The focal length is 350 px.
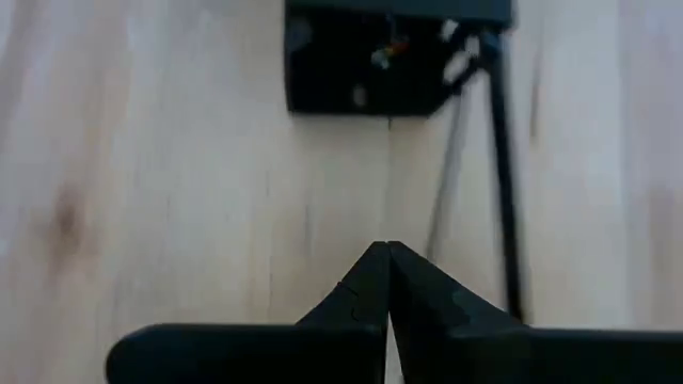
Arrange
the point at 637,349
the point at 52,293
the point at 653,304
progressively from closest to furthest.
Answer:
the point at 637,349, the point at 52,293, the point at 653,304

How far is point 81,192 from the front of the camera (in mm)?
107

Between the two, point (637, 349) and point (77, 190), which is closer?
point (637, 349)

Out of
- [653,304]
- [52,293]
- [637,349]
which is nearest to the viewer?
[637,349]

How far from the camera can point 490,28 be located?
81 mm

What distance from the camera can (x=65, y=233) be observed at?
0.344 feet

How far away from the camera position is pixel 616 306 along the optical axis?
124mm

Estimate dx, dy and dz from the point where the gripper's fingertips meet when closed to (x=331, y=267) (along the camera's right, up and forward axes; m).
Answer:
(-0.014, -0.005, 0.004)

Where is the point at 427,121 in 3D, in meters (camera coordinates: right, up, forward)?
(0.030, 0.027, 0.124)

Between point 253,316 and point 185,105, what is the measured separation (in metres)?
0.073

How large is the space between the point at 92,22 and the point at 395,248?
122 mm

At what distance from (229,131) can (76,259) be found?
0.061 m

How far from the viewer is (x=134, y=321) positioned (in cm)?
10.4

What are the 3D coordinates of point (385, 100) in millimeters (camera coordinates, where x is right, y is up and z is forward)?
(14, 31, 114)

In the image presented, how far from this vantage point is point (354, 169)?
0.390 ft

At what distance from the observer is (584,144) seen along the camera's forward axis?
131 mm

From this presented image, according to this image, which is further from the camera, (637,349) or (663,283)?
(663,283)

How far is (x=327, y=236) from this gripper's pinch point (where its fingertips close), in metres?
0.018

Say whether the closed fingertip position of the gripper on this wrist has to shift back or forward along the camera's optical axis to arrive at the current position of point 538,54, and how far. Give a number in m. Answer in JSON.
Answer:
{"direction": "forward", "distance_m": 0.025}

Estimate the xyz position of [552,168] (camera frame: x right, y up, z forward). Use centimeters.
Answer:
(7.8, 1.0, 12.8)

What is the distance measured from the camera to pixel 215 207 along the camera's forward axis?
11.1cm

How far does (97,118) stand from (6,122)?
2.6 centimetres

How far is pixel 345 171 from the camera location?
0.388 feet

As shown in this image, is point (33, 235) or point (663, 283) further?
point (663, 283)

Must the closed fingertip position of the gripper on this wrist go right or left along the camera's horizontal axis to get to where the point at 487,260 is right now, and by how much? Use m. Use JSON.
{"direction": "right", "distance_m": 0.040}

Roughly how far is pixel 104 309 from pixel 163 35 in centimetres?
9.1
